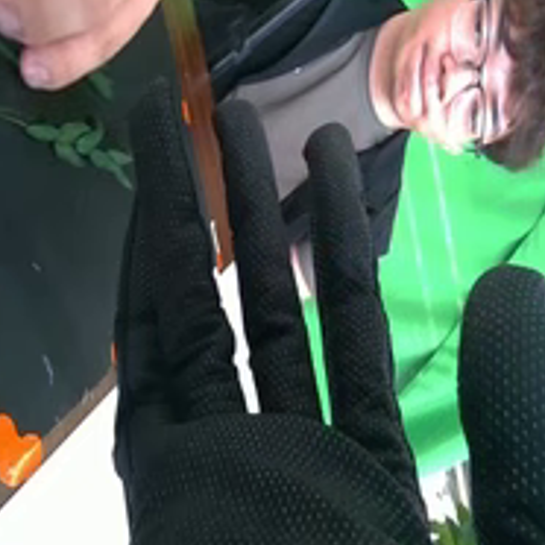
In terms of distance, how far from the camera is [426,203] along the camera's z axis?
1377 mm

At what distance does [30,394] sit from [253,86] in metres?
0.52

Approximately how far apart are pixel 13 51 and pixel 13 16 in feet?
0.08

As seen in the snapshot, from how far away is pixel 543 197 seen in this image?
1.28m

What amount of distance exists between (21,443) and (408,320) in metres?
1.45

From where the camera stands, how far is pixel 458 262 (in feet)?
4.46

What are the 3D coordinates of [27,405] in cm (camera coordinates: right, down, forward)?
(-11.9, 3.6, 15.6)

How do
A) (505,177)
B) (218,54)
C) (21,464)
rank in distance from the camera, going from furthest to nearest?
1. (505,177)
2. (218,54)
3. (21,464)

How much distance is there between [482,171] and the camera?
52.04 inches

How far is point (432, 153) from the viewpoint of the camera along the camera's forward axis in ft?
4.47

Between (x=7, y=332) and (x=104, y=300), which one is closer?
(x=7, y=332)

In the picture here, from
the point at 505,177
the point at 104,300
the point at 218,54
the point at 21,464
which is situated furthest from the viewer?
the point at 505,177

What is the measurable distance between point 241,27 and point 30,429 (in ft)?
1.58

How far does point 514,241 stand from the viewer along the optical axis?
4.302 ft

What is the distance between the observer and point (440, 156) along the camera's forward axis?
1354 millimetres

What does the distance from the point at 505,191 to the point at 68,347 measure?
1532 mm

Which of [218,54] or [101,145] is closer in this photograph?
[101,145]

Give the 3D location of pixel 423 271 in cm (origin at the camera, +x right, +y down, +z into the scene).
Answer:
(62.6, -0.4, 139.4)

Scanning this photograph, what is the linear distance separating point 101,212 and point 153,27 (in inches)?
8.22

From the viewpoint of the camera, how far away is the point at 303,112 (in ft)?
2.09

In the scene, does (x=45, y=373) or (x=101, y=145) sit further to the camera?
(x=101, y=145)

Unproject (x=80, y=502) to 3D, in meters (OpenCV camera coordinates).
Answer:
(-0.107, 0.072, 0.181)

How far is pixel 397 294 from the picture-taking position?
1424 millimetres
